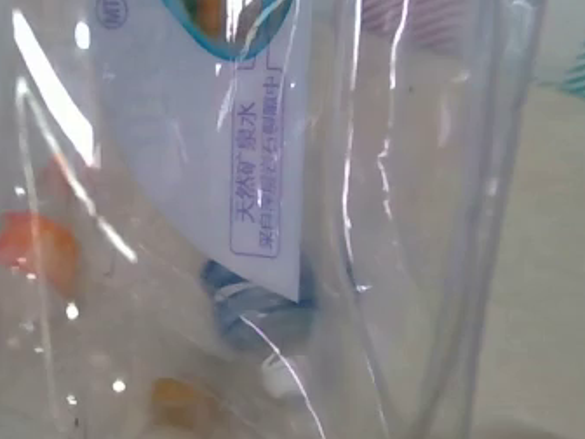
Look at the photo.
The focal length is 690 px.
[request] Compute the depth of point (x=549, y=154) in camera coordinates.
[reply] 50.6 cm
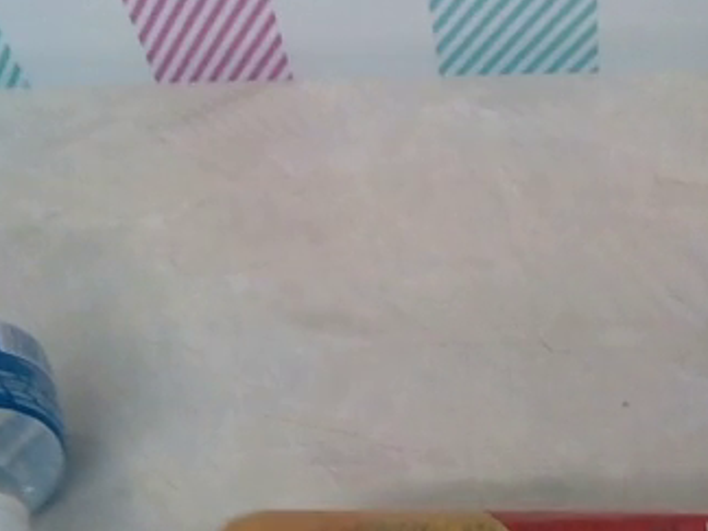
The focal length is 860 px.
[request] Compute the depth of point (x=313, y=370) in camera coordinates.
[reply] 33.0 cm
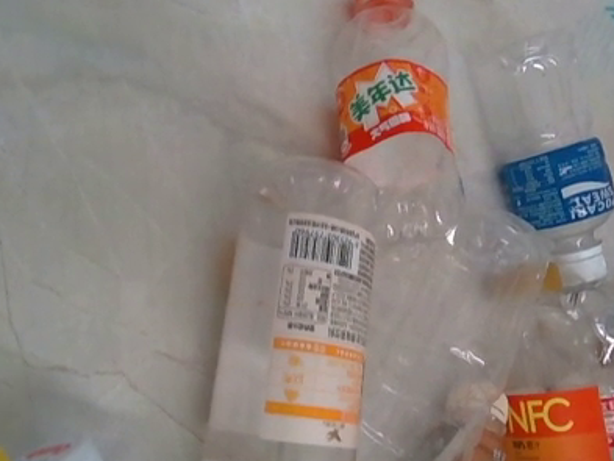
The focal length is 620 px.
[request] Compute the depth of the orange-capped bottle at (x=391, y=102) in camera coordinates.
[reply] 28.4 cm
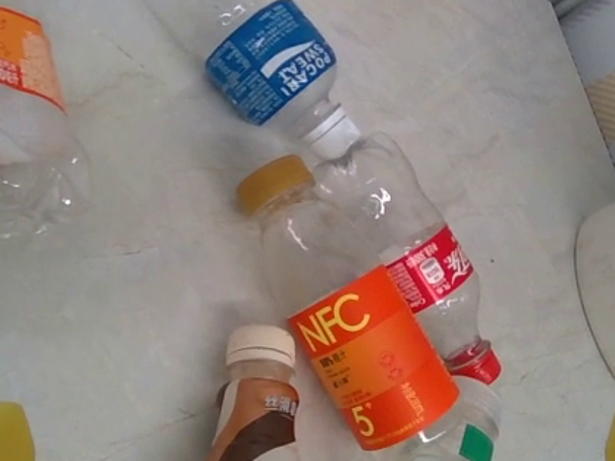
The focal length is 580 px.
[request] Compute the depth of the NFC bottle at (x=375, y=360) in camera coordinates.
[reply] 26.8 cm
